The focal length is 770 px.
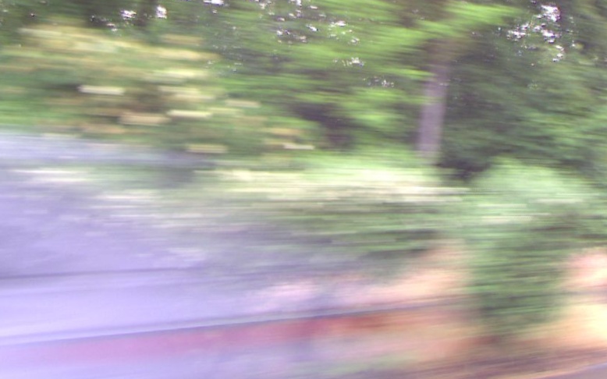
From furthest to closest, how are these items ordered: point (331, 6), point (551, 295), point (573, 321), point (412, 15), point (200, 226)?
point (412, 15) > point (331, 6) > point (573, 321) > point (551, 295) > point (200, 226)

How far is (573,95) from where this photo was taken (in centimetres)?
1682

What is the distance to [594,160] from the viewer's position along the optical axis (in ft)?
50.5

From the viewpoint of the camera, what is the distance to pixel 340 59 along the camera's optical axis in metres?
12.9

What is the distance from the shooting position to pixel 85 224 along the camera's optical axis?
2026 millimetres

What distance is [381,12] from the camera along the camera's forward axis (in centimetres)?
1267

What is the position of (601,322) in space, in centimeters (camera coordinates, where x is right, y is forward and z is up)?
(279, 716, -119)

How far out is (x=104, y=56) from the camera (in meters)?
9.93

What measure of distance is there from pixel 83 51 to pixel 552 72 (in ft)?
31.5

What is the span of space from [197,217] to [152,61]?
28.3 feet

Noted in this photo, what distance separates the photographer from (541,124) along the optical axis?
1507cm

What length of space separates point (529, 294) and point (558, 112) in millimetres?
10051

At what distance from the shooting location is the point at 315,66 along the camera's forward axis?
13.2 metres

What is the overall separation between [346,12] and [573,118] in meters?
5.74

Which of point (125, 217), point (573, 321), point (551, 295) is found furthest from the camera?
point (573, 321)

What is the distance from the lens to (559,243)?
6.47m

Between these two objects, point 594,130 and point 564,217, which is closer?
point 564,217

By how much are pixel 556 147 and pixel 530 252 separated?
9083 millimetres

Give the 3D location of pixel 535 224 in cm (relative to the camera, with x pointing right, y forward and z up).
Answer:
(185, 611, -27)

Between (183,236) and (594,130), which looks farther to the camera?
(594,130)

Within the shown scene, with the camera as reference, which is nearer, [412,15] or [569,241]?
[569,241]

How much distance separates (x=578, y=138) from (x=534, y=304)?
9.54 meters

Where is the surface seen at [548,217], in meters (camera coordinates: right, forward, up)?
(1.97, 6.19, -0.22)
